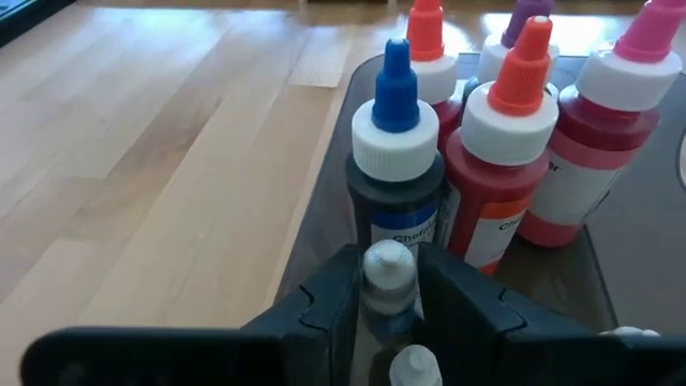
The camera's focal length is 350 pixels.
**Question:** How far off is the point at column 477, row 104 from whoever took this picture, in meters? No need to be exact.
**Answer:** ~0.12 meters

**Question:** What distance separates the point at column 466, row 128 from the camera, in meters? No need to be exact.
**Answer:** ~0.12 meters

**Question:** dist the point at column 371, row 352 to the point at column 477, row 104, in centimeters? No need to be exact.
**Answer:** ~11 centimeters

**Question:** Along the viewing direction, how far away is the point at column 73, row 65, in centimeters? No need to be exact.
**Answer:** ~33 centimeters

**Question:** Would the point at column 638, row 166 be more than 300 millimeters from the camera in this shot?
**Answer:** no

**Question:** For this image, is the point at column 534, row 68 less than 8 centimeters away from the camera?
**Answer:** no

